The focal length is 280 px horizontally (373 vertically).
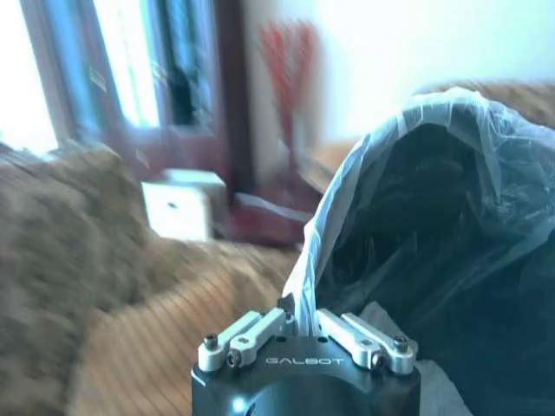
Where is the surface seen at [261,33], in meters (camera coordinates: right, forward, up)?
(-0.122, 1.741, 0.820)

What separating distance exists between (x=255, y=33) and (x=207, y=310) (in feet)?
5.49

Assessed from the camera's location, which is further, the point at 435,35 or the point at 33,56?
the point at 33,56

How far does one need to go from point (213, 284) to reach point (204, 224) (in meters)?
0.90

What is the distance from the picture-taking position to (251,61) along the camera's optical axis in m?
2.04

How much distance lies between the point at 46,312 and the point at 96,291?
12.2 centimetres

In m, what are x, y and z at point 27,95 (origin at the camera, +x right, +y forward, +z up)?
(-1.944, 2.154, 0.658)

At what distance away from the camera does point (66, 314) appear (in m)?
0.71

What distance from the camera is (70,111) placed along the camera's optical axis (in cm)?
224.7

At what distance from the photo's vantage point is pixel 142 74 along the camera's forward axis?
193.9 cm

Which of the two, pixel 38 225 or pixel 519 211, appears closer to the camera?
pixel 519 211

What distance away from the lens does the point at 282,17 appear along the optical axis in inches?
74.06

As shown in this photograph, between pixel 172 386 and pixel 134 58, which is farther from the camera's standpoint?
pixel 134 58

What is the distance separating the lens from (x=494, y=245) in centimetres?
25.2

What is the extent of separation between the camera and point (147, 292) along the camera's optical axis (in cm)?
84.6

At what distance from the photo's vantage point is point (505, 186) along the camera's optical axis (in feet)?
0.77

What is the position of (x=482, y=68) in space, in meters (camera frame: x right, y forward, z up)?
(1.124, 1.566, 0.592)

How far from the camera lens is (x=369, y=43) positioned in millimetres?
1735

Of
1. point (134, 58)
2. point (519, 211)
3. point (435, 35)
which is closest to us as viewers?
point (519, 211)

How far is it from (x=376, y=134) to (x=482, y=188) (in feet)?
0.38

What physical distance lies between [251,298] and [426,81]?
59.65 inches

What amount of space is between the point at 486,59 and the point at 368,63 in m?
0.63

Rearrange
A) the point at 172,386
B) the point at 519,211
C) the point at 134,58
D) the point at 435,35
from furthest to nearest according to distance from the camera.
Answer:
the point at 134,58 → the point at 435,35 → the point at 172,386 → the point at 519,211
